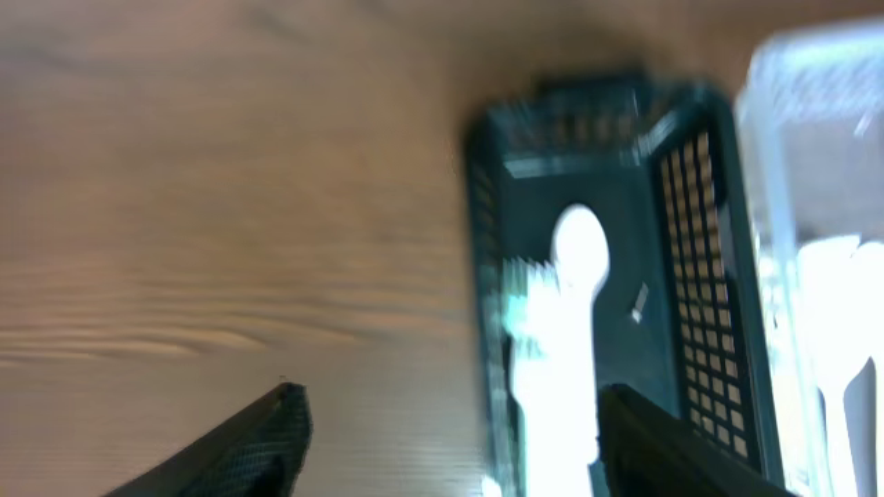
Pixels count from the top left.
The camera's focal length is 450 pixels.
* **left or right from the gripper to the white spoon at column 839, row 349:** right
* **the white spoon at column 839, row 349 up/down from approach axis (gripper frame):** 9.7 cm down
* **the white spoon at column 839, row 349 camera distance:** 26.3 cm
